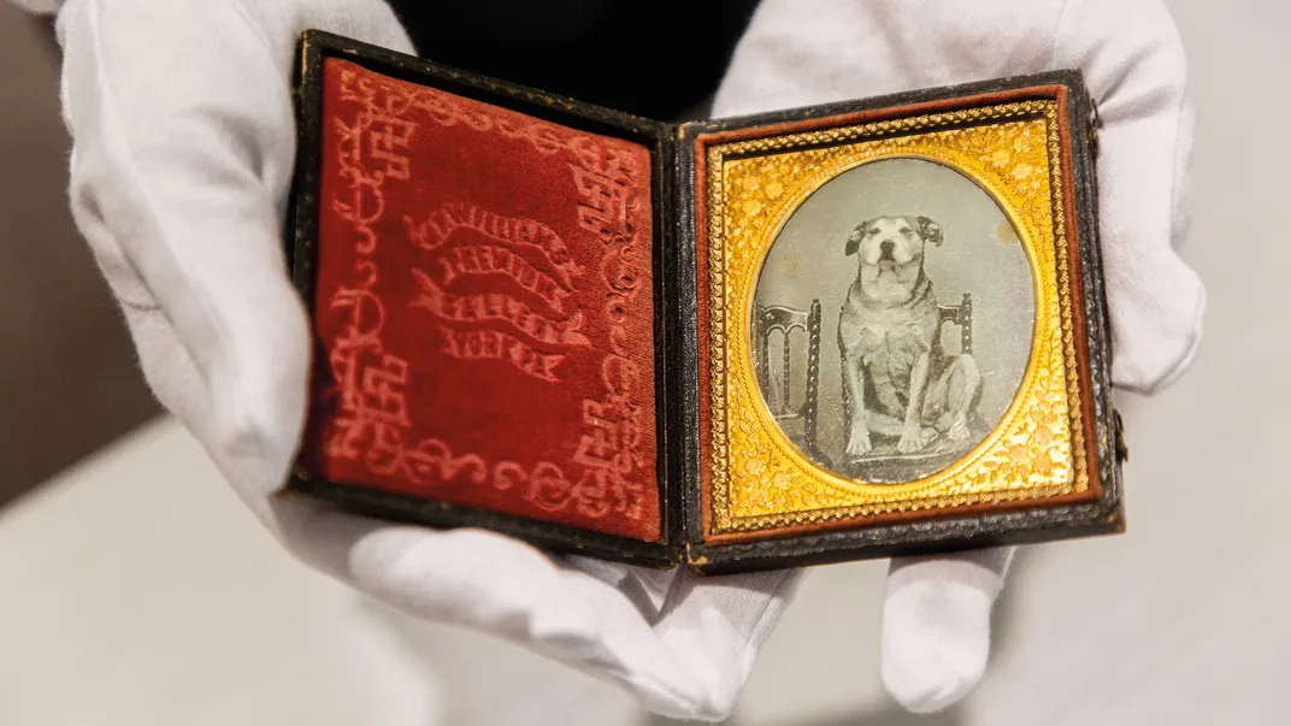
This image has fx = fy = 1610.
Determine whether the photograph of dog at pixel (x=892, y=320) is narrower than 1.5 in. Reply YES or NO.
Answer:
NO
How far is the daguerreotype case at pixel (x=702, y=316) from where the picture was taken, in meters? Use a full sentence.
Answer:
The daguerreotype case at pixel (x=702, y=316) lies at roughly 0.334 m from the camera.
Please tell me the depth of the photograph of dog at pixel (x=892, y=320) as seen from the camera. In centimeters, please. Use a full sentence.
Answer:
In this image, the depth of the photograph of dog at pixel (x=892, y=320) is roughly 32.1 cm.
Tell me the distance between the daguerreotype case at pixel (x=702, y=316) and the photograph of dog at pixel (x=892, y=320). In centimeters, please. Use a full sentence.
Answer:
The distance separating the daguerreotype case at pixel (x=702, y=316) and the photograph of dog at pixel (x=892, y=320) is roughly 4.0 cm.
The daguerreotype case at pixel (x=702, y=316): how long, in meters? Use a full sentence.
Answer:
Judging from the image, the daguerreotype case at pixel (x=702, y=316) is about 0.161 m long.
